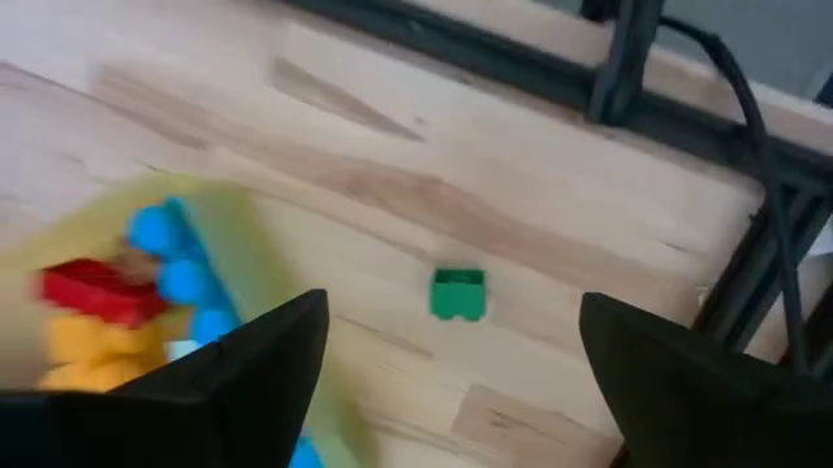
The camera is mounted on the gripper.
The true width of the small green brick at pixel (457, 293) is 3.3 centimetres.
The camera is separated from the yellow tray at pixel (247, 228) by 28.9 centimetres.
The image puts the small green brick at pixel (457, 293) at a depth of 25.0 centimetres.
In the real scene, the yellow tray at pixel (247, 228) and the small green brick at pixel (457, 293) are separated by 14.9 centimetres, point to point.
